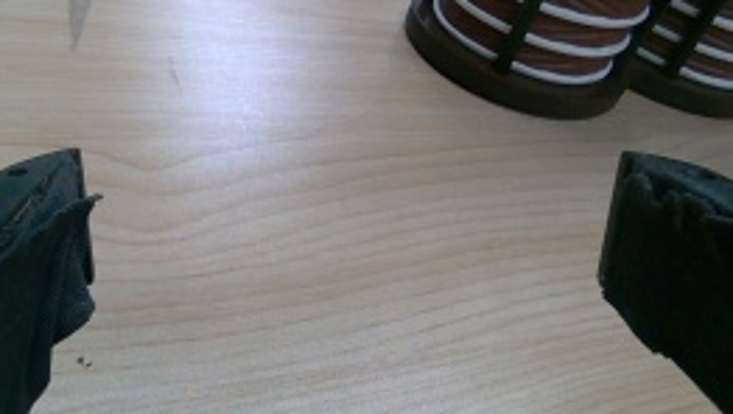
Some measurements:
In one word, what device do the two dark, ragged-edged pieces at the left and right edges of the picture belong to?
Gripper
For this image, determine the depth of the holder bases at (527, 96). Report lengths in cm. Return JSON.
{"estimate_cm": 26.5}
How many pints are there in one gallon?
Eight pints
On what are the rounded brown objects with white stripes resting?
The rounded brown objects with white stripes are resting on a light wooden surface.
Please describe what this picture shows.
The picture shows a light wood-grain surface with two dark gripper fingers at the left and right edges and two rounded brown objects with white stripes at the upper right.
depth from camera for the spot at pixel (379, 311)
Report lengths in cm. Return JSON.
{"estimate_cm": 16.8}
